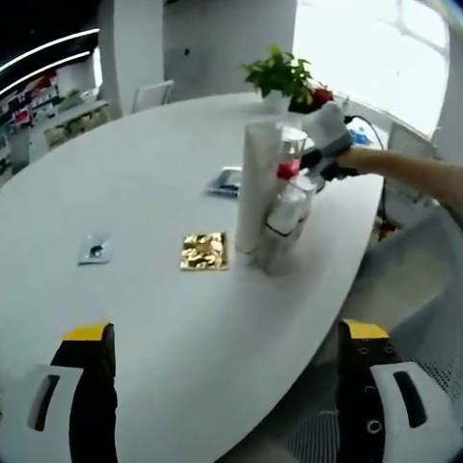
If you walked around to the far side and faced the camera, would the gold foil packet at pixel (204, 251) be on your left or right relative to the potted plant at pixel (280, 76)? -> right
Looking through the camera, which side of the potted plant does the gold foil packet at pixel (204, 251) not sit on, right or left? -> right
